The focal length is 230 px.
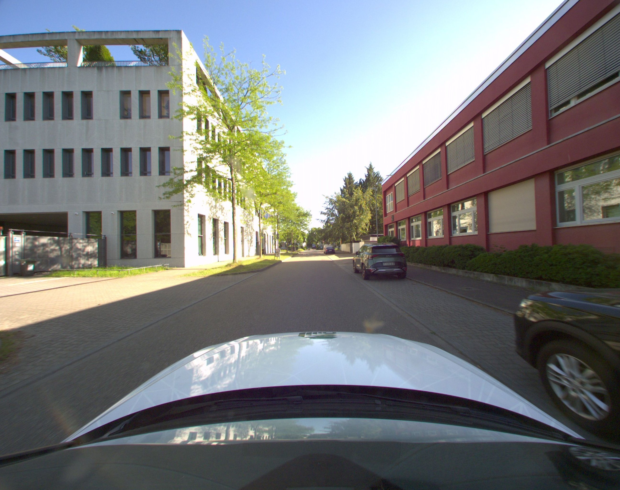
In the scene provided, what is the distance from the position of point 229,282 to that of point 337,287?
5129mm

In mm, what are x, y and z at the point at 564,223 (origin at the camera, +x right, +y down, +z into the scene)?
(8314, -660, 7721)

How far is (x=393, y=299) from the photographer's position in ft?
21.1

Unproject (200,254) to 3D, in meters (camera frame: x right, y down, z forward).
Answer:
(-10.66, 0.99, 21.74)

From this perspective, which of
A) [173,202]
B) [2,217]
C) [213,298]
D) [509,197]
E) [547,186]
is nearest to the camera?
[213,298]

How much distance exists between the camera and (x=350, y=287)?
8430 millimetres

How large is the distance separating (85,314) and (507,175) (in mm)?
14524

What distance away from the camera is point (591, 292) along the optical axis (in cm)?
196

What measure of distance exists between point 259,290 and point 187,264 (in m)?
13.0

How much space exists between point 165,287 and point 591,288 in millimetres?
11142

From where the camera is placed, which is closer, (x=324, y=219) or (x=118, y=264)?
(x=118, y=264)

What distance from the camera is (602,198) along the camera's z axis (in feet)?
26.4

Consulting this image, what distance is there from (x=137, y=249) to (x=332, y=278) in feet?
53.8

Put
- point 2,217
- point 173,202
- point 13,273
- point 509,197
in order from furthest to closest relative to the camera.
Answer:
point 2,217 > point 173,202 > point 13,273 > point 509,197

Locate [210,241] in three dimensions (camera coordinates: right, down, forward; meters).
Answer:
(-10.16, -0.17, 22.61)

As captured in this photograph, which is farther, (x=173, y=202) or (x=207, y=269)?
(x=173, y=202)

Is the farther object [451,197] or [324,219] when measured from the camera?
[324,219]

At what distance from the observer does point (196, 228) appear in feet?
65.5

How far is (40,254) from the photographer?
544 inches

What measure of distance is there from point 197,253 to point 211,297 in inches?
569

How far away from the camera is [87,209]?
18.2 meters

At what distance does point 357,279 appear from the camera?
10.6m

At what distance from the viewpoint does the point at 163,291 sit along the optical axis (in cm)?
847
